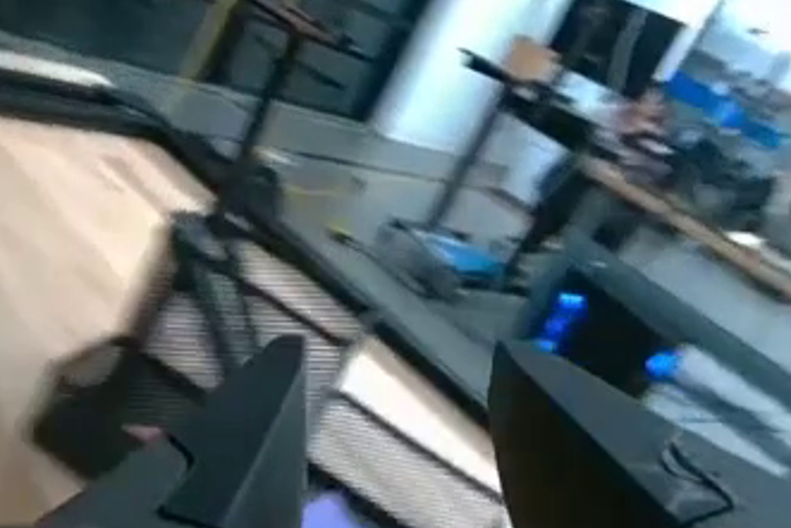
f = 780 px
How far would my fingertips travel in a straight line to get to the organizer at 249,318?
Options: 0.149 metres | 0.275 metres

0.275 metres

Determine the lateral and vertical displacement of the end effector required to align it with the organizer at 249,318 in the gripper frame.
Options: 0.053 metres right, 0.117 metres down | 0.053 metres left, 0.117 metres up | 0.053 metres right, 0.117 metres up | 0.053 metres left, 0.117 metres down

0.053 metres left, 0.117 metres down

